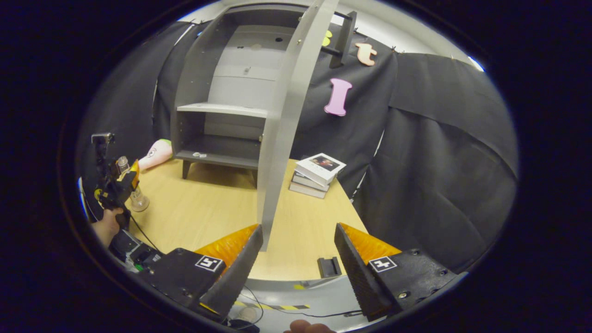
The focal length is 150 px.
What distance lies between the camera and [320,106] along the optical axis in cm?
86.6

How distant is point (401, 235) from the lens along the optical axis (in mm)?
656

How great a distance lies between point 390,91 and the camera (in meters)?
0.795

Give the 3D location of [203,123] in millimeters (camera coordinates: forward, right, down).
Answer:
(433, -339, -193)

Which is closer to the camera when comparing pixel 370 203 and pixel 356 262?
pixel 356 262

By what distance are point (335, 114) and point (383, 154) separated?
457 millimetres

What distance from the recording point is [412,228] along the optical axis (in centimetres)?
59.9

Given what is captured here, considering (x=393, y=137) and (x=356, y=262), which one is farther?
(x=393, y=137)

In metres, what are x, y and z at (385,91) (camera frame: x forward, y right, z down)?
(0.800, 0.647, -0.654)

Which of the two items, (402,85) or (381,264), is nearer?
(381,264)

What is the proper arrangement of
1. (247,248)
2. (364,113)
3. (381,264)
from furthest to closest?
1. (364,113)
2. (247,248)
3. (381,264)

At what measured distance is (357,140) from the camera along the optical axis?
967mm

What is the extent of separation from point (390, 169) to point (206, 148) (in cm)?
100.0

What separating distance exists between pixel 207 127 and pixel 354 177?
1028 millimetres

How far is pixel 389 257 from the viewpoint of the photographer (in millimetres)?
65

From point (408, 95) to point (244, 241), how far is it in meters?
1.168

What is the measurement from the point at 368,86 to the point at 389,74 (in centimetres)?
27.2

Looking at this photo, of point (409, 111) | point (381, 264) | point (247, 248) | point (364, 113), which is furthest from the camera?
point (364, 113)

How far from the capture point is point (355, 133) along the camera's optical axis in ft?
3.101

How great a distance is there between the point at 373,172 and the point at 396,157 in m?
0.221

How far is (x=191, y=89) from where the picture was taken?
0.889 ft

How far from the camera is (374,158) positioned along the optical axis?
0.983 meters

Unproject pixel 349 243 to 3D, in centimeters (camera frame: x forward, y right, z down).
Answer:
(10.2, 4.3, 6.8)
